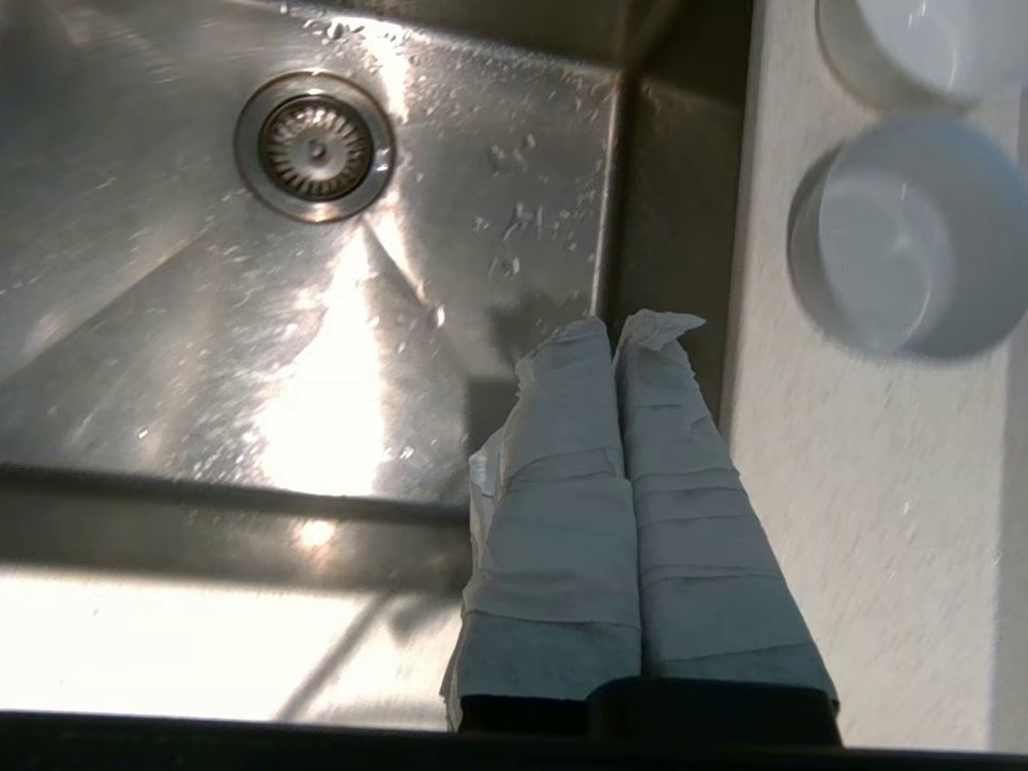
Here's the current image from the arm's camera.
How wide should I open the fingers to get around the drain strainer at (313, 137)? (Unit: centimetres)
Maybe 11.8 centimetres.
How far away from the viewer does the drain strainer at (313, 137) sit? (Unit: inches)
21.3 inches, roughly.
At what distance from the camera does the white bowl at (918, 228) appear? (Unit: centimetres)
That's 36.9 centimetres.
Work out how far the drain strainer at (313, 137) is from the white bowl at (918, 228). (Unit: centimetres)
That's roughly 43.5 centimetres.
